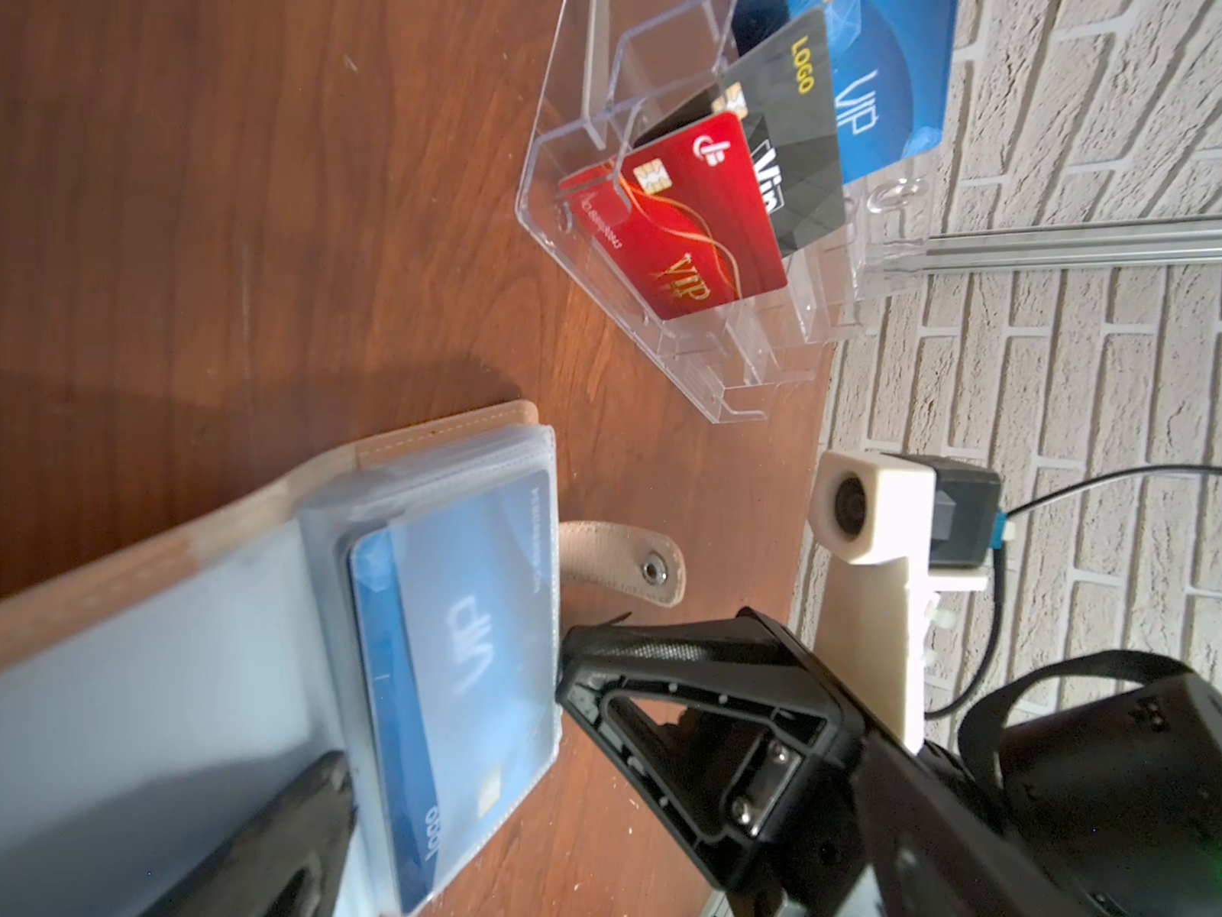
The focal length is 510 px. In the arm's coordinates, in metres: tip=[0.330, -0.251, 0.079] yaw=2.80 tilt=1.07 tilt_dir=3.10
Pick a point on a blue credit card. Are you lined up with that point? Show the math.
Blue credit card: pixel (455, 571)
Going straight down, the gripper lands at: (454, 695)
Offset right in the picture ≈ 0.002 m
Offset up in the picture ≈ 0.026 m
Picture right, in the arm's axes = (cos(yaw), sin(yaw)) = (cos(2.80), sin(2.80)) = (-0.942, 0.335)
Picture up, in the arm's axes = (-sin(yaw), cos(yaw)) = (-0.335, -0.942)
Move = offset right * picture right + offset up * picture up = 0.002 * (-0.942, 0.335) + 0.026 * (-0.335, -0.942) = (-0.011, -0.024) m
Target = tip + move = (0.330, -0.251) + (-0.011, -0.024) = (0.319, -0.275) m
Length of the move = sqrt((-0.011)^2 + (-0.024)^2) = 0.026 m
Lined up (within 0.02 m)? 0.026 >= 0.02, so no
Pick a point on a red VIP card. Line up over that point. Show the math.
Red VIP card: pixel (684, 231)
Going straight down, the gripper lands at: (454, 695)
Offset right in the picture ≈ 0.103 m
Offset up in the picture ≈ 0.108 m
Picture right, in the arm's axes = (cos(yaw), sin(yaw)) = (cos(2.80), sin(2.80)) = (-0.942, 0.335)
Picture up, in the arm's axes = (-sin(yaw), cos(yaw)) = (-0.335, -0.942)
Move = offset right * picture right + offset up * picture up = 0.103 * (-0.942, 0.335) + 0.108 * (-0.335, -0.942) = (-0.133, -0.067) m
Target = tip + move = (0.330, -0.251) + (-0.133, -0.067) = (0.197, -0.318) m
Length of the move = sqrt((-0.133)^2 + (-0.067)^2) = 0.149 m
Already lined up (within 0.02 m)? 0.149 >= 0.02, so no
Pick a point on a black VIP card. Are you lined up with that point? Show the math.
Black VIP card: pixel (776, 87)
Going straight down, the gripper lands at: (454, 695)
Offset right in the picture ≈ 0.091 m
Offset up in the picture ≈ 0.137 m
Picture right, in the arm's axes = (cos(yaw), sin(yaw)) = (cos(2.80), sin(2.80)) = (-0.942, 0.335)
Picture up, in the arm's axes = (-sin(yaw), cos(yaw)) = (-0.335, -0.942)
Move = offset right * picture right + offset up * picture up = 0.091 * (-0.942, 0.335) + 0.137 * (-0.335, -0.942) = (-0.132, -0.099) m
Target = tip + move = (0.330, -0.251) + (-0.132, -0.099) = (0.198, -0.350) m
Length of the move = sqrt((-0.132)^2 + (-0.099)^2) = 0.165 m
Lined up (within 0.02 m)? 0.165 >= 0.02, so no
